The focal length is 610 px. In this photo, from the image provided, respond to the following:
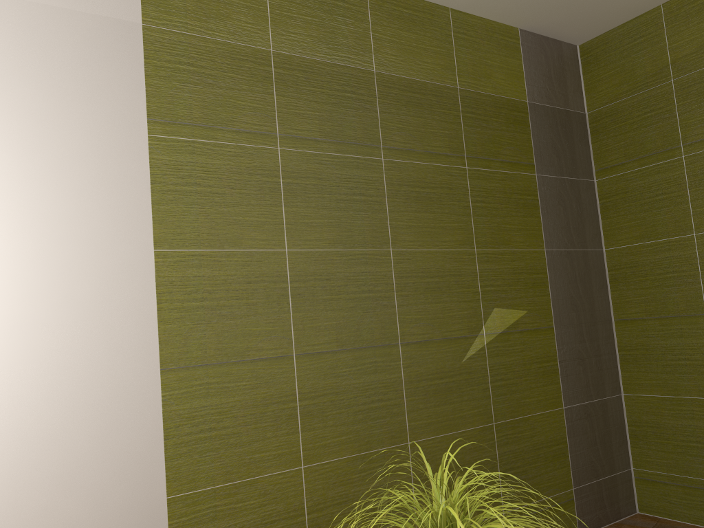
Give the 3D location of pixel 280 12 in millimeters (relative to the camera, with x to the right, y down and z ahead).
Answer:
(-297, -1050, 2547)

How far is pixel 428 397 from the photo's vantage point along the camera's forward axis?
271 centimetres

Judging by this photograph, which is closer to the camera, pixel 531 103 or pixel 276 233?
pixel 276 233

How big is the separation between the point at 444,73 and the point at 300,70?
84cm

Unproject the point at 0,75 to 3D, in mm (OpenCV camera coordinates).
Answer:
(-1115, -596, 1932)

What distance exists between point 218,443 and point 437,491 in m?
1.04

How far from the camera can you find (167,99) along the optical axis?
7.30 ft

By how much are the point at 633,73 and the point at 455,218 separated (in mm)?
1446

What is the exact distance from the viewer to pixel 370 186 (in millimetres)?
2686

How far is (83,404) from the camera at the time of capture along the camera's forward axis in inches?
76.4

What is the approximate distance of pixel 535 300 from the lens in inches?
126

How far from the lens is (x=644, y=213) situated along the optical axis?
11.1ft

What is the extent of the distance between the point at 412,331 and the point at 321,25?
1.40 m

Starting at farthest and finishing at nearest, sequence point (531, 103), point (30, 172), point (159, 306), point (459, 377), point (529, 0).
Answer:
point (531, 103), point (529, 0), point (459, 377), point (159, 306), point (30, 172)

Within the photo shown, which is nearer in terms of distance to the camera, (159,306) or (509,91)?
(159,306)

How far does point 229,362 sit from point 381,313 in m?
0.72

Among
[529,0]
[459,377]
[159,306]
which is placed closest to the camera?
[159,306]

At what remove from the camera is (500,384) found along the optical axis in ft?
9.73

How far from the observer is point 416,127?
9.47 feet

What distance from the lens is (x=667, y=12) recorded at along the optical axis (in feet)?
10.7

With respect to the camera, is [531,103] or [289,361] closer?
[289,361]

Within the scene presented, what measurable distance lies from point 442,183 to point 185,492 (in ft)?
5.76

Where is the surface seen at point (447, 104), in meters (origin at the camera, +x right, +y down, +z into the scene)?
(0.47, -0.79, 3.02)
